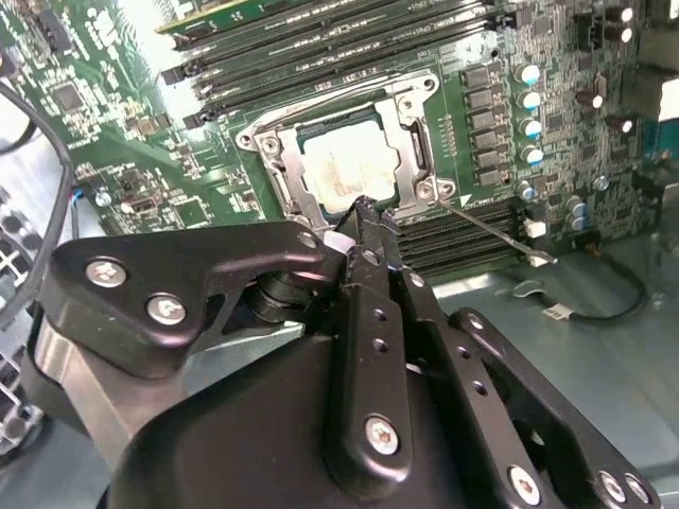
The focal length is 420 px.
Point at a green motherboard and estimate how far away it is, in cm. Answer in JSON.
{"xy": [202, 113], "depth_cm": 20.0}
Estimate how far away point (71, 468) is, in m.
0.23
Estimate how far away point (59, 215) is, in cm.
19.7
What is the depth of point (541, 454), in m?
0.09
